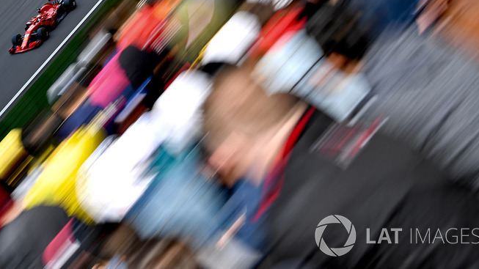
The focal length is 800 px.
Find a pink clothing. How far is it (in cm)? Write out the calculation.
Pixel: (108, 83)
Edges: (95, 105), (119, 51)
Size in pixels = √((119 − 95)² + (105 − 51)²) = 59 px
Actual size ≈ 33.0 cm
Depth = focal length × actual size ÷ size in pixels = 800 × 33.0 ÷ 59 = 447.5 cm
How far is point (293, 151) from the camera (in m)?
3.140
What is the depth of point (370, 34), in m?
3.215
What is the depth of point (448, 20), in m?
3.090
